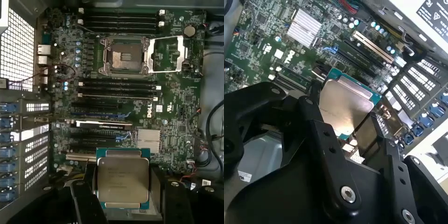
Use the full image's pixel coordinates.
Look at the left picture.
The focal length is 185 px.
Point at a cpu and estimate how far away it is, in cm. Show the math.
Position in the image: (124, 177)
Edge pixels: (121, 208), (122, 149)
Span in pixels = √((122 - 121)² + (208 - 149)²) = 59 px
Real span ≈ 4.9 cm
Depth = focal length × real span / span in pixels = 185 × 4.9 / 59 = 15.4 cm
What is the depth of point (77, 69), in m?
0.358
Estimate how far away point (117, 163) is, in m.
0.155
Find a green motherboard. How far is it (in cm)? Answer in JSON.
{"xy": [173, 108], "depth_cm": 35.3}
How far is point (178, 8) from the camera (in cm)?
33.8
